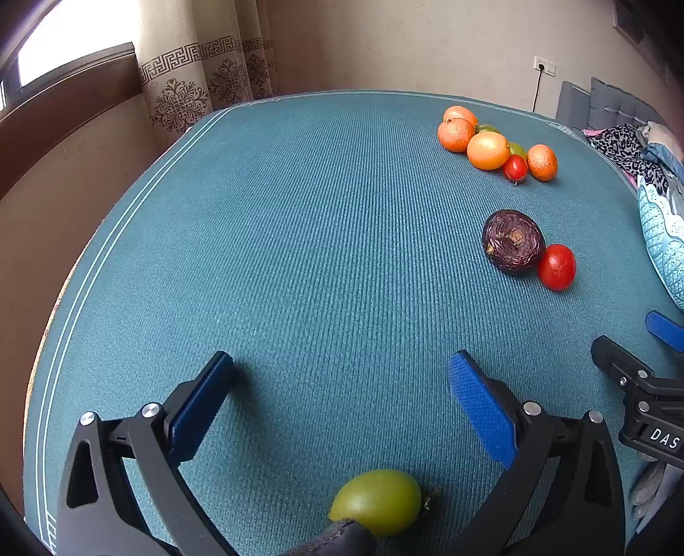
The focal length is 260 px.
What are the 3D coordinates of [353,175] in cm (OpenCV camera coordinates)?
(1.1, -8.5, 20.0)

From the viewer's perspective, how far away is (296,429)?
0.096 metres

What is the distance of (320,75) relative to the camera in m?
1.061

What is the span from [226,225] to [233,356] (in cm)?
9.8

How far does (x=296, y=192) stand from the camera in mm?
188

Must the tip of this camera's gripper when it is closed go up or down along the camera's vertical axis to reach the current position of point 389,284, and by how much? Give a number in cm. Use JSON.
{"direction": "up", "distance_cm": 3.3}

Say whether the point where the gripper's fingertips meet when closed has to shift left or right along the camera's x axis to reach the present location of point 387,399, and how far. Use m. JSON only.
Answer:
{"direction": "right", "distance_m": 0.020}

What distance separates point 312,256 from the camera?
0.492ft

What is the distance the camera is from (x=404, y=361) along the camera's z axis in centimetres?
11.2

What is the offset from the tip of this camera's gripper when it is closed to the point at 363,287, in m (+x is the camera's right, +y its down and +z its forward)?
(0.013, -0.031, 0.006)

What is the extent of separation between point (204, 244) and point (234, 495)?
150 mm

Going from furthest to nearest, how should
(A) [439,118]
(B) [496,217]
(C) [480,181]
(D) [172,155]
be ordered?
(A) [439,118]
(D) [172,155]
(C) [480,181]
(B) [496,217]

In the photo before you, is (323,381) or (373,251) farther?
(373,251)

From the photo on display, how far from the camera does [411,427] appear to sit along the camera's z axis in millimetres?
94

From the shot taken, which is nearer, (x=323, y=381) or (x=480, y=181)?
(x=323, y=381)

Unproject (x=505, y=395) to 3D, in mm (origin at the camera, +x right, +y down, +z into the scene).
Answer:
(56, 39, 70)

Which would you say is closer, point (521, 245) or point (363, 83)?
point (521, 245)

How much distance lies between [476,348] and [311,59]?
146.8cm

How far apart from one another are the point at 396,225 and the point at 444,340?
0.264ft

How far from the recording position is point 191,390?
7.6 centimetres

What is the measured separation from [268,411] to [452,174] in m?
0.220

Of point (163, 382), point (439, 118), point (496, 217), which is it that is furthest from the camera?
point (439, 118)

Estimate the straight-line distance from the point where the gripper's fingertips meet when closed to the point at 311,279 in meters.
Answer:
0.040

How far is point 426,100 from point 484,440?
0.479 metres

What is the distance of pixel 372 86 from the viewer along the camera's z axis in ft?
3.631

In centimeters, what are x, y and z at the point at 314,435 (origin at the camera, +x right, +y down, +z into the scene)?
(-1.0, 6.3, 9.5)

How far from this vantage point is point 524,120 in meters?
0.337
